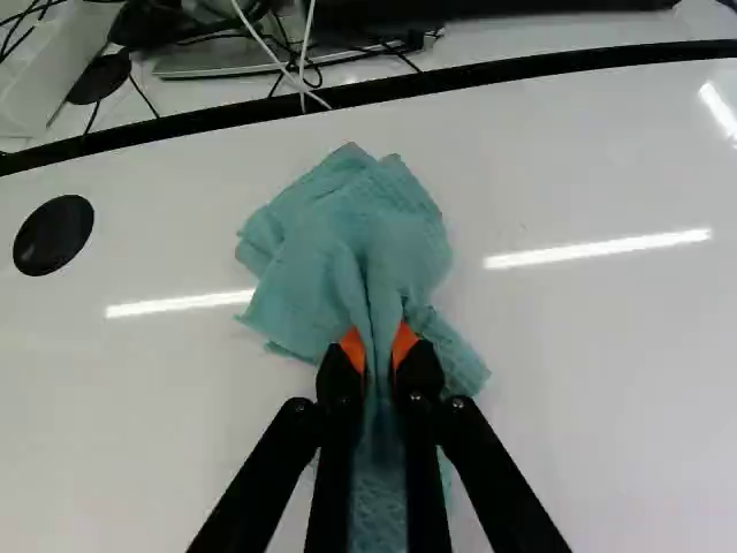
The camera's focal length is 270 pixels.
spatial distance the spot at [598, 88] to the towel @ [346, 248]: 32.8 centimetres.
distance between the spot at [447, 118] and the spot at [120, 363]: 36.8 centimetres.
line length the spot at [568, 402] to the spot at [184, 222]: 35.1 centimetres.
